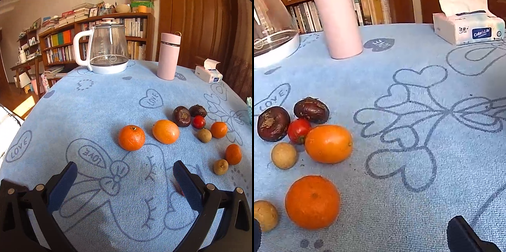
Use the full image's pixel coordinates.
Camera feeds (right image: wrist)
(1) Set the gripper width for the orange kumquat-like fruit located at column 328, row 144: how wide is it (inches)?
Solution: roughly 1.7 inches
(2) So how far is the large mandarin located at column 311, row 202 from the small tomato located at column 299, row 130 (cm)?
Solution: roughly 10.3 centimeters
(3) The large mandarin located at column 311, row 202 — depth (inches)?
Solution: roughly 5.8 inches
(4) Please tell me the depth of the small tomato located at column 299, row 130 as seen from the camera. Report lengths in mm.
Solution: roughly 229 millimeters
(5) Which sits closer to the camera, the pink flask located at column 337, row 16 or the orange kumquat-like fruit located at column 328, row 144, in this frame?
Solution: the orange kumquat-like fruit
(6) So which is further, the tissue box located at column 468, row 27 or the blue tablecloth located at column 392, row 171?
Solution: the tissue box
